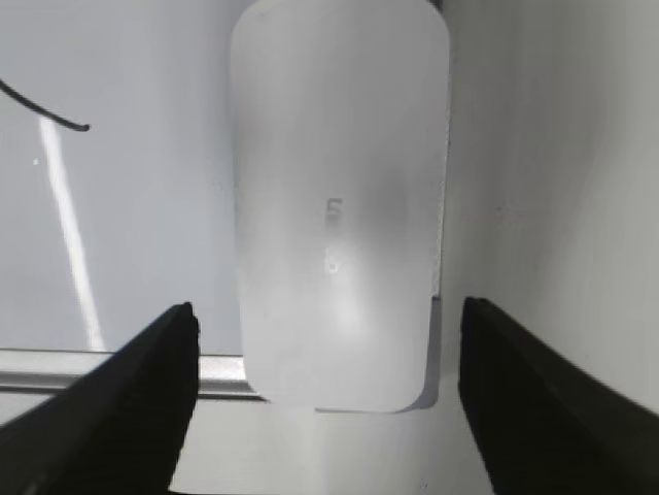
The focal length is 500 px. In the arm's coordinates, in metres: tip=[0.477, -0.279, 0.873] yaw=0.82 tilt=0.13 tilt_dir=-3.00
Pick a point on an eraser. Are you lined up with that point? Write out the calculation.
Eraser: pixel (335, 206)
Spot straight below the gripper: (336, 271)
Offset right in the image ~ -0.001 m
Offset up in the image ~ 0.021 m
Image right, in the arm's axes = (cos(yaw), sin(yaw)) = (cos(0.82), sin(0.82)) = (0.682, 0.731)
Image up, in the arm's axes = (-sin(yaw), cos(yaw)) = (-0.731, 0.682)
Move = offset right * image right + offset up * image up = -0.001 * (0.682, 0.731) + 0.021 * (-0.731, 0.682) = (-0.016, 0.014) m
Target = tip + move = (0.477, -0.279) + (-0.016, 0.014) = (0.461, -0.265) m
Distance to move = sqrt((-0.016)**2 + 0.014**2) = 0.021 m
Lined up (within 0.02 m)? 0.021 >= 0.02, so no
